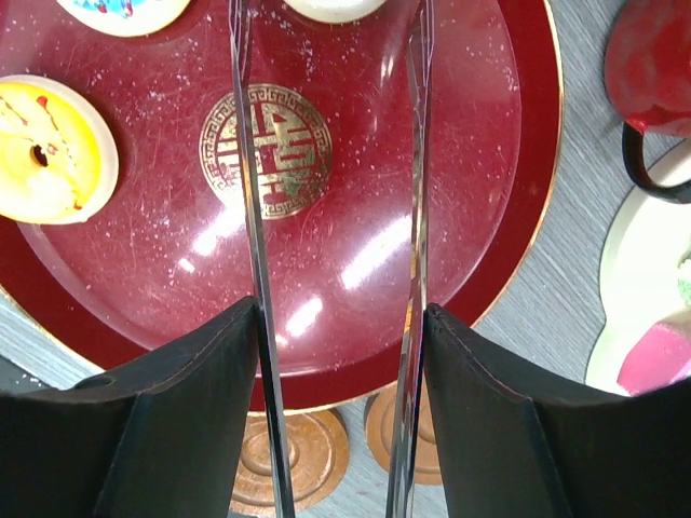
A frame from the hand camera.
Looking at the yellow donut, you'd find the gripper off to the right in this shot.
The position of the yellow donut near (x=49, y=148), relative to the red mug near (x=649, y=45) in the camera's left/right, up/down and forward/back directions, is 0.270 metres to the left, 0.050 metres down and 0.010 metres back.
